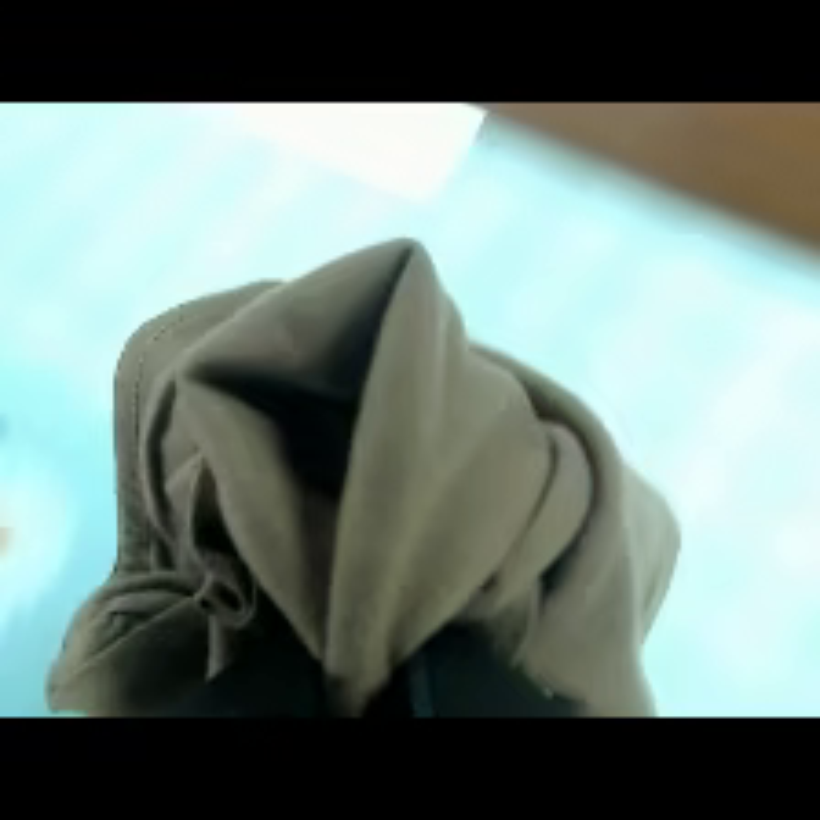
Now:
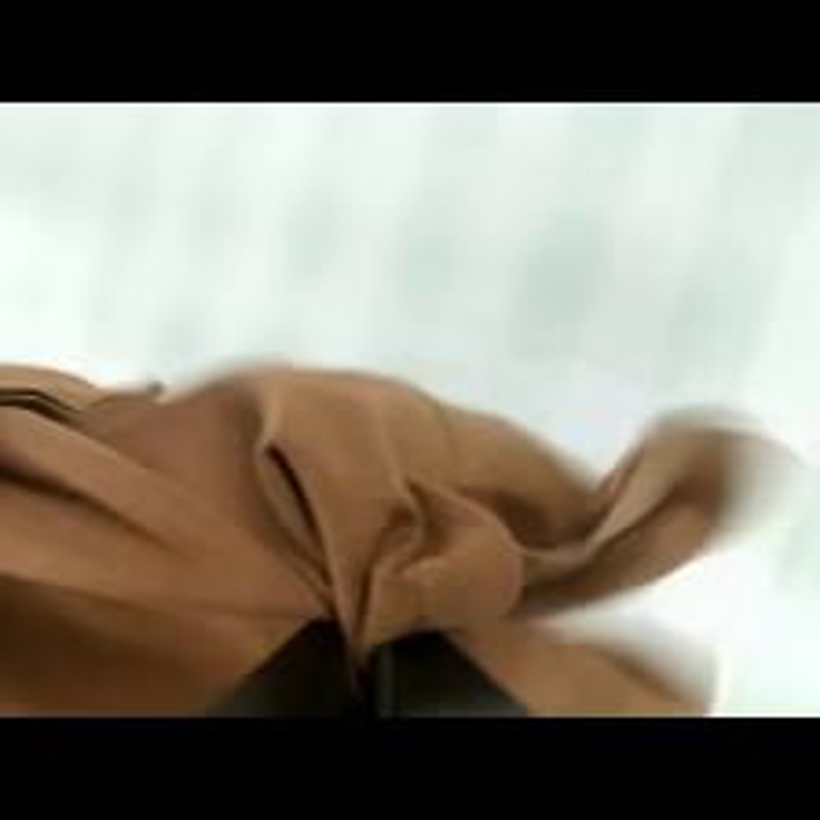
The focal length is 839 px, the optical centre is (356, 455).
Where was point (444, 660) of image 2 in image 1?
on the gripper
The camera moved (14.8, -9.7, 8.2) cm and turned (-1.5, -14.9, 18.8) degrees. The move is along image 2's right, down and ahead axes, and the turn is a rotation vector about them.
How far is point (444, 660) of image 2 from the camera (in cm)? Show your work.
Same point in image 1: it moves with the camera, so can't triangulate
Depth by eye: about 15.4 cm
